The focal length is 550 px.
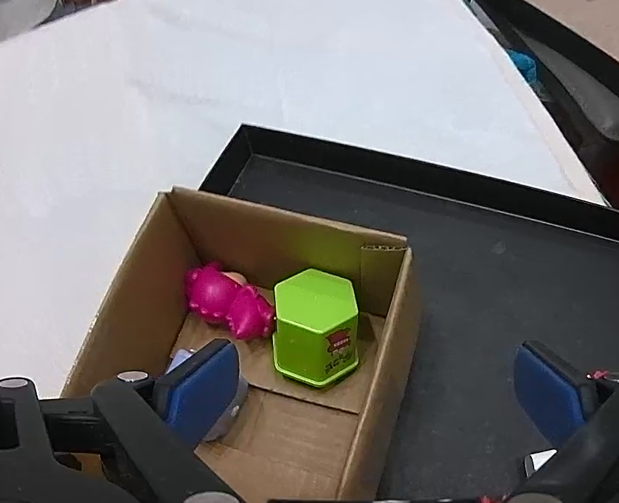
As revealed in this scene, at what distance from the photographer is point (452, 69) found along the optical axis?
1.644 feet

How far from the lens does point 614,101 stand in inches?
18.89

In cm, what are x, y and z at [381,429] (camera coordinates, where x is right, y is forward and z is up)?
(3.6, 27.1, -9.2)

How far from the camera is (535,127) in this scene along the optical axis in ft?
1.461

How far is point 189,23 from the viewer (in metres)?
0.593

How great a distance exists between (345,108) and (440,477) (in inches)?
12.87

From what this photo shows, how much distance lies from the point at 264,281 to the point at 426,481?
16.7cm

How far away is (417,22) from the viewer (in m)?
0.546

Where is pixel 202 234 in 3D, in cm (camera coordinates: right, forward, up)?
(-6.9, 34.9, 1.1)

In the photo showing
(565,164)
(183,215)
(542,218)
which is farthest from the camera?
(565,164)

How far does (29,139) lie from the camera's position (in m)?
0.523

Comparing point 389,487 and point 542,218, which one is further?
point 542,218

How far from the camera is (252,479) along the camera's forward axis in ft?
1.033

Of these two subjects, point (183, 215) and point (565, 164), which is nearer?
point (183, 215)

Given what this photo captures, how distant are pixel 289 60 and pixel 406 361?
0.351m

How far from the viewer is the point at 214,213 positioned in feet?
1.064

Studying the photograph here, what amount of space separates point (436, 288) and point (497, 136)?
0.161 metres

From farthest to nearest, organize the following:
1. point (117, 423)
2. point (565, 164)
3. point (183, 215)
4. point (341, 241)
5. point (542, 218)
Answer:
point (565, 164) → point (542, 218) → point (183, 215) → point (341, 241) → point (117, 423)

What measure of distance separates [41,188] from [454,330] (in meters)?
0.392

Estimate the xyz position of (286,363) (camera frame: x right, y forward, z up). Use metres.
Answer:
(-0.015, 0.334, -0.069)

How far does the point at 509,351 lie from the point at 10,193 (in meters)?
0.467

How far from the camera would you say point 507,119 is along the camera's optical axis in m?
0.455

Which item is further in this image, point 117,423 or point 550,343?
point 550,343
